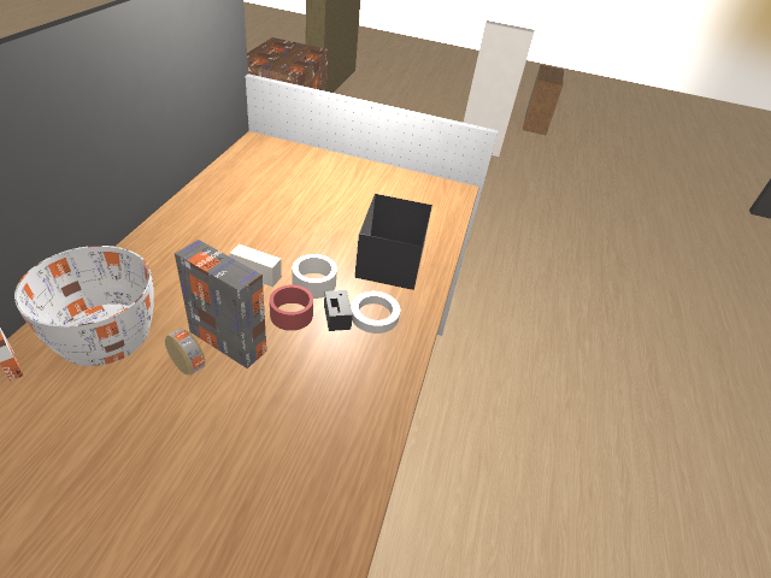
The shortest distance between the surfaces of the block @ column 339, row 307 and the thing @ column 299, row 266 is 2.7 centimeters.
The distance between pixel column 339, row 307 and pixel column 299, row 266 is 16.1 centimeters.
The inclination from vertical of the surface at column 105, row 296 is 18 deg.
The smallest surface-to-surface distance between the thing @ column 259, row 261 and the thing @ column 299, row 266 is 2.8 centimeters.
